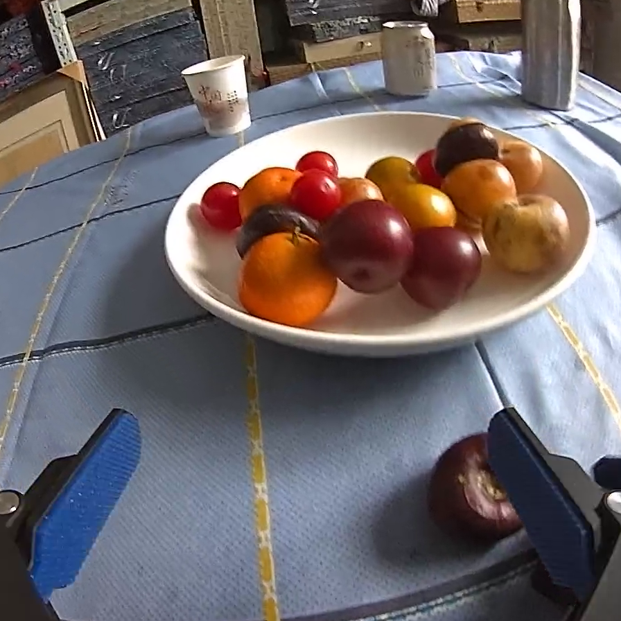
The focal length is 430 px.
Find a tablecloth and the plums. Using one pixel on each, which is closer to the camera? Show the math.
Tablecloth: at (153, 366), depth ≈ 21.3 cm
Plums: at (368, 248), depth ≈ 16.8 cm
Comparison: 16.8 < 21.3
Closer: plums
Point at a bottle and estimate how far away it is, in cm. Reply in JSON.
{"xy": [552, 26], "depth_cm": 34.2}
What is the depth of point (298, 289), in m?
0.181
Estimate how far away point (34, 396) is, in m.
0.207
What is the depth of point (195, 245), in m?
0.249
